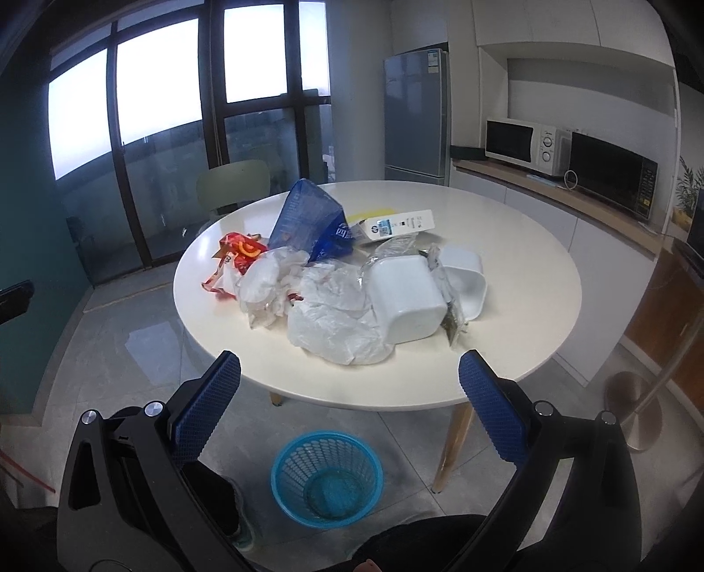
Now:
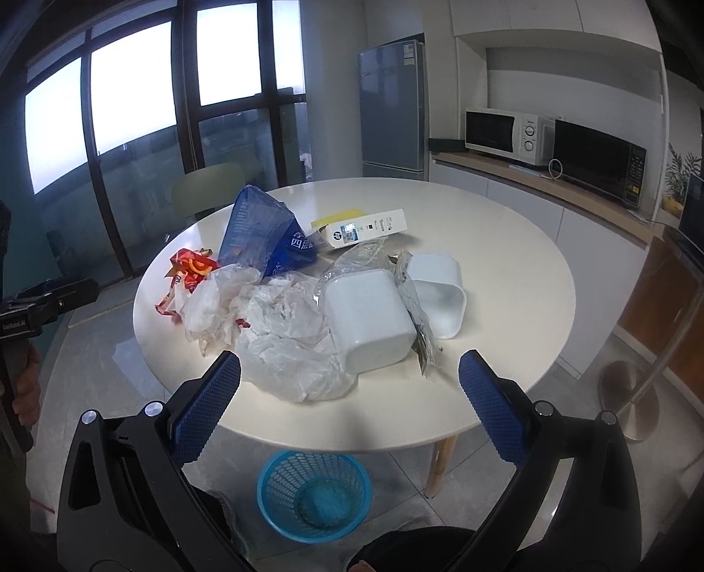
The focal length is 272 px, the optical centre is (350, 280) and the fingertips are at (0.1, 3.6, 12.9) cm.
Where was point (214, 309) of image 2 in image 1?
[272, 282]
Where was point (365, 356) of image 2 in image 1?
[405, 326]
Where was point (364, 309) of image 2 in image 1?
[406, 286]
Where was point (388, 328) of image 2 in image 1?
[425, 301]
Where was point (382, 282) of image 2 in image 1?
[419, 265]
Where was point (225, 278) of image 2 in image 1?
[281, 257]
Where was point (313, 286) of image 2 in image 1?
[356, 270]
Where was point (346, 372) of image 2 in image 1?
[386, 341]
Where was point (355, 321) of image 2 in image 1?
[398, 294]
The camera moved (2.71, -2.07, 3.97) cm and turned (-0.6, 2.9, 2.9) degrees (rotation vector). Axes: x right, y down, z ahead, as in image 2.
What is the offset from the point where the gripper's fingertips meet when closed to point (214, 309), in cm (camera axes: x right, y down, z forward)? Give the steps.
Same point in image 1: (272, 282)
Lens distortion: too large to triangulate
Depth: about 21.0 cm
Right of the camera: about -11.6 cm
Down from the camera: about 2.5 cm
From the fingertips = (right, down, depth) - fingertips = (-11.6, 2.5, 21.0) - (0.1, 3.6, 12.9) = (-11.7, -1.1, 8.1) cm
Between the fingers? no
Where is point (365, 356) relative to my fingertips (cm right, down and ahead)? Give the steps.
Same point in image 1: (405, 326)
Lens distortion: small
Corrected for the turn = (405, 326) rotated by (0.6, -2.9, -2.9) degrees = (393, 320)
Disparity in y = 320 - 356 = -36 px
Pixels from centre = 320 - 280 = 40 px
Depth = (focal length * move down - pixels from centre * move ahead) / disparity = (272 * (-2.07) - 40 * 3.97) / (-36) = (-563.04 - 158.8) / (-36) = -721.84 / (-36) = 20.1 cm
Right of the camera: about 1.2 cm
Down from the camera: about 5.8 cm
From the fingertips = (right, down, depth) - fingertips = (1.2, 5.8, 20.1) - (0.1, 3.6, 12.9) = (1.1, 2.2, 7.2) cm
Between the fingers? no
